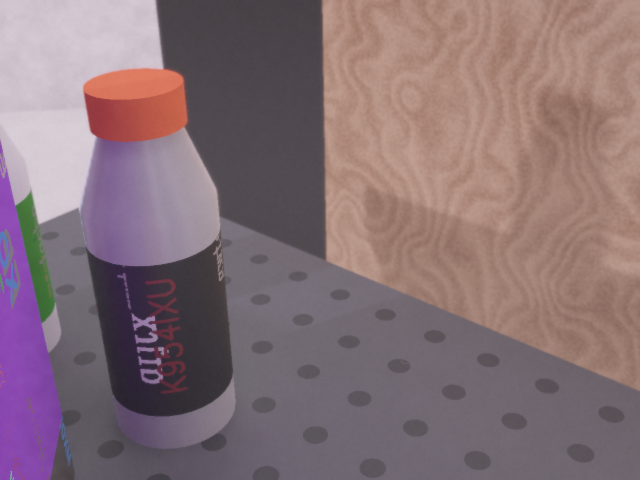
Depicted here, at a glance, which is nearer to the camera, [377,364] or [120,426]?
[120,426]

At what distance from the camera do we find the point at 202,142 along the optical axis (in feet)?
5.201

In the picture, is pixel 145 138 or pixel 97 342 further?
pixel 97 342

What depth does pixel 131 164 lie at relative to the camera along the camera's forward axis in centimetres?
24.4

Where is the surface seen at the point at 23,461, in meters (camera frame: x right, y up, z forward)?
(-0.078, -0.058, 0.215)

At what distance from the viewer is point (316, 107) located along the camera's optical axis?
134.9cm

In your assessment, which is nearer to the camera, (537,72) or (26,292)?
(26,292)

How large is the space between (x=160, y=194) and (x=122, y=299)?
0.127 feet

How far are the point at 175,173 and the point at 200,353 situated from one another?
0.213 ft

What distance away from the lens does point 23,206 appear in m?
0.312

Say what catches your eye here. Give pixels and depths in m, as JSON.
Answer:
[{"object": "bottle", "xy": [156, 261], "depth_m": 0.253}]

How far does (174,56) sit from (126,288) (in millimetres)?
1349

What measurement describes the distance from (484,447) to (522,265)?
0.287 meters

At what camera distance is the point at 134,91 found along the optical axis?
241 millimetres

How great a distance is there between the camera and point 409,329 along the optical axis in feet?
1.152

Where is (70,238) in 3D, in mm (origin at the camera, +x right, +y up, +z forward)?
(-131, 1, 428)

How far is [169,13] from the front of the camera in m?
1.502

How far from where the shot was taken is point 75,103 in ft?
7.876
